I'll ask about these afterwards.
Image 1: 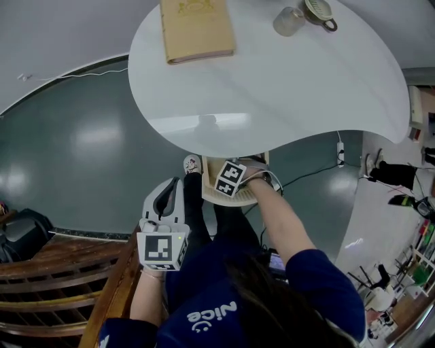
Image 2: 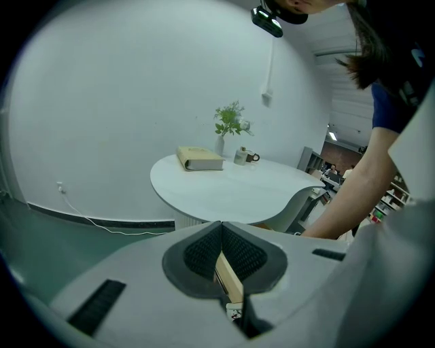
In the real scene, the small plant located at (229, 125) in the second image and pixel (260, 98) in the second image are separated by 48.1 cm, point to point.
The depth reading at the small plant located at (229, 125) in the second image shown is 52.7 cm.
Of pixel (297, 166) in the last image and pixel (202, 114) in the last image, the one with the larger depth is pixel (297, 166) in the last image.
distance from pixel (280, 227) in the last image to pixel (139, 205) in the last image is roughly 125.0 cm
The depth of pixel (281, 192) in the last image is 33.4 cm.
